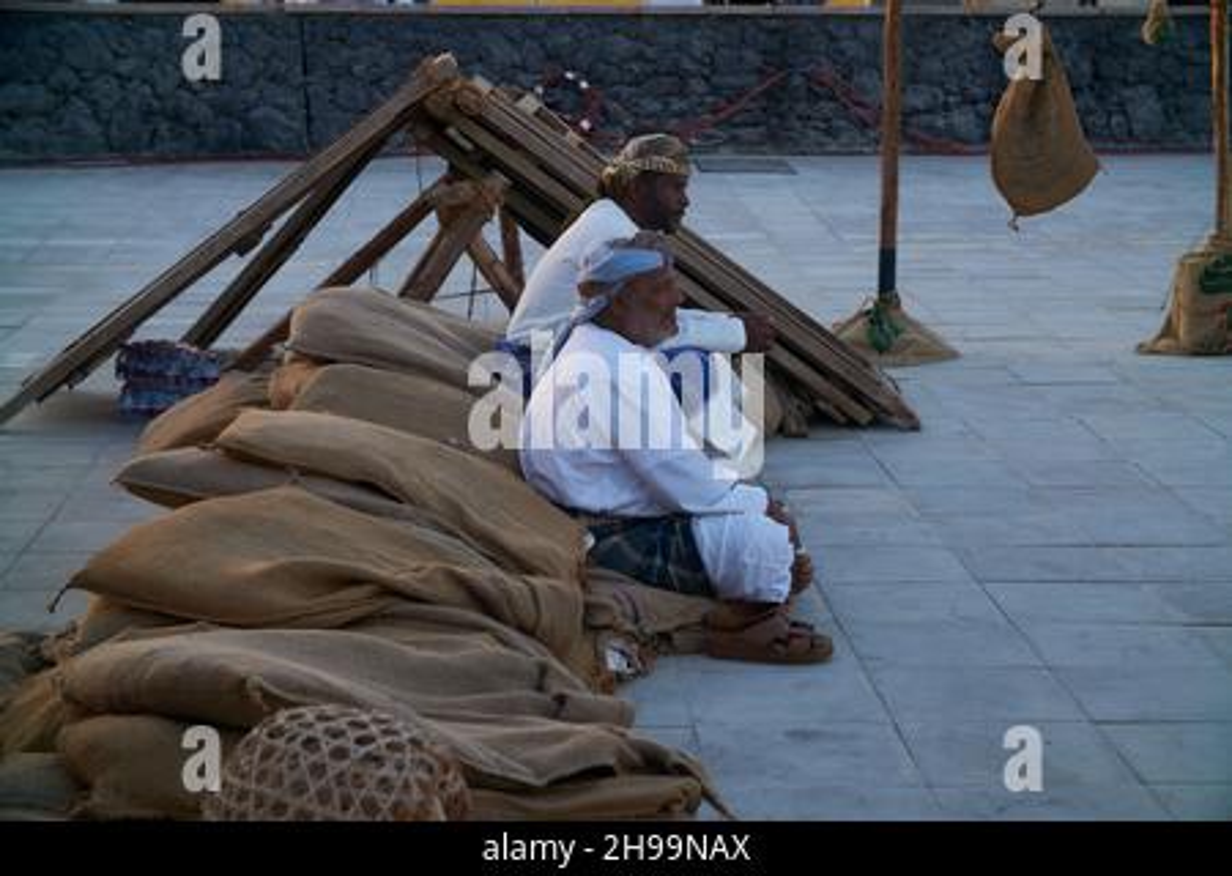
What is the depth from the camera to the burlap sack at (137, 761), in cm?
404.7
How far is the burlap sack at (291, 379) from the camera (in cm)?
679.3
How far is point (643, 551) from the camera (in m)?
5.957
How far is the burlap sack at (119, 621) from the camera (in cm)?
482.4
